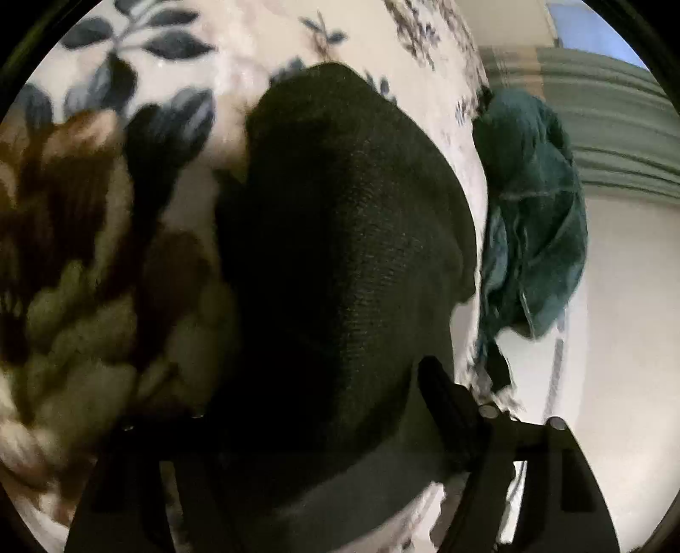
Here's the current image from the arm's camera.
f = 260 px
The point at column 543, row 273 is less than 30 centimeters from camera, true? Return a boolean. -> False
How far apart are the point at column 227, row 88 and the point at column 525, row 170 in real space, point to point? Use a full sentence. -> From the point at column 227, row 88 to the point at column 525, row 170 it is 64.9 centimeters.
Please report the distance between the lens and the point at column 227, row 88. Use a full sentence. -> The distance between the lens and the point at column 227, row 88 is 8.8 centimeters.
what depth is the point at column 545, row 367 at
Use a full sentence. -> The point at column 545, row 367 has a depth from the camera of 72.6 centimeters.
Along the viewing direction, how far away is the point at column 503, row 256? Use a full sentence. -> The distance from the camera to the point at column 503, row 256 is 54.3 centimeters.
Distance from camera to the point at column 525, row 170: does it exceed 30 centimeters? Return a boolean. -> True
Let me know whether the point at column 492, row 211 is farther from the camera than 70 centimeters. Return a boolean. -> False
